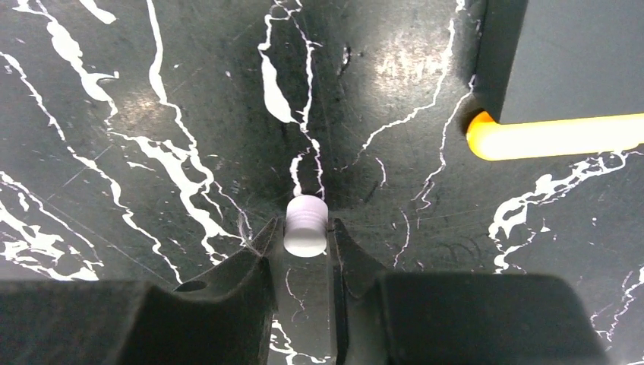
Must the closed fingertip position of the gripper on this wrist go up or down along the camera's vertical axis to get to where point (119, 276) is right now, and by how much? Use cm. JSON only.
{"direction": "down", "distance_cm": 3.7}

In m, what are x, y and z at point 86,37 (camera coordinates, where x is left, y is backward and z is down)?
(0.083, -0.115, -0.052)

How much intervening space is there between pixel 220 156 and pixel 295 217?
0.138ft

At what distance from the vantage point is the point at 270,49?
11.6cm

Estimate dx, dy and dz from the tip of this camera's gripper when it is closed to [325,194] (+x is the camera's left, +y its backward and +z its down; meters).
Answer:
(-0.009, -0.006, -0.014)

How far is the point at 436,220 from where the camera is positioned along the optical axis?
0.165 m

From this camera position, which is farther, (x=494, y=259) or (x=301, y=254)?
(x=494, y=259)

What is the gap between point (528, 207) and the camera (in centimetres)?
15.8

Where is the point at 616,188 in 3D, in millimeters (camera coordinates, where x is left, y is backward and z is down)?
(-135, -150, 1)

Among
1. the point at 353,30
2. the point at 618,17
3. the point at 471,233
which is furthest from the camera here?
the point at 471,233

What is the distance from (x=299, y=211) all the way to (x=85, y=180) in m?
0.102

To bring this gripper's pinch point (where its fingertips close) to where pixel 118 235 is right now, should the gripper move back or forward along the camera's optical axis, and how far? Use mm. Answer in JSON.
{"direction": "forward", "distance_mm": 26}

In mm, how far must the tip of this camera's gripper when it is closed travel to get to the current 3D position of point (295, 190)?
17

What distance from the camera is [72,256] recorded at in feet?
0.614

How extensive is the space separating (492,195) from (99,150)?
17.9cm

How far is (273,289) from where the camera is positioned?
11.4 cm

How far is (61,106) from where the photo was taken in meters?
0.131

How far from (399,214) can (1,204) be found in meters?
0.198

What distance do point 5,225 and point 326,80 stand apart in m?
0.187

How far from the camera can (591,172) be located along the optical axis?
0.145 metres

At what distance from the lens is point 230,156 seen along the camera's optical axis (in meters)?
0.144

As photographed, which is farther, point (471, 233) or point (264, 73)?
point (471, 233)

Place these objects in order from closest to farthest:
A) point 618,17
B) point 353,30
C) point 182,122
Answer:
point 618,17 → point 353,30 → point 182,122

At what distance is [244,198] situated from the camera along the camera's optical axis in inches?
6.23

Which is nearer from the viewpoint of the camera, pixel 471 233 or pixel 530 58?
pixel 530 58

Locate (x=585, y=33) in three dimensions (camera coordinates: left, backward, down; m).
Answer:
(-0.071, -0.088, -0.041)
